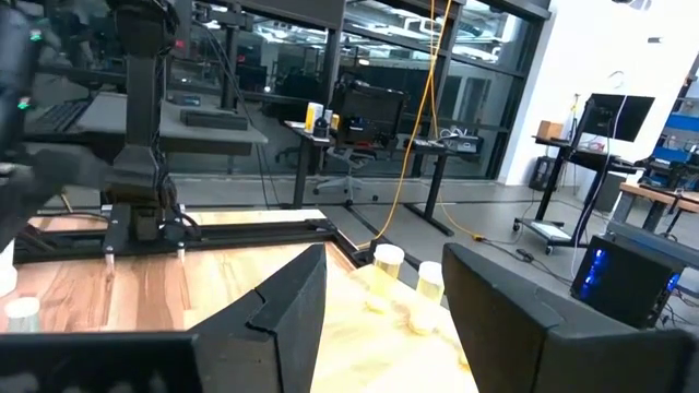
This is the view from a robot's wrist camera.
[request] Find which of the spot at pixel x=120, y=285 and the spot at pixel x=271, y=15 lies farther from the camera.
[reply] The spot at pixel x=271, y=15.
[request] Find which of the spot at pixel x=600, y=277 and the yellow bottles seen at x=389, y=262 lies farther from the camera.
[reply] The spot at pixel x=600, y=277.
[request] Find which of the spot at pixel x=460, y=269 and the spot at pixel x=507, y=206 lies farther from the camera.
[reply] The spot at pixel x=507, y=206.
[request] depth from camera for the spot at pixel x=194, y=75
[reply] 325 centimetres.
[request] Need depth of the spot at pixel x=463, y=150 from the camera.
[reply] 344 centimetres.
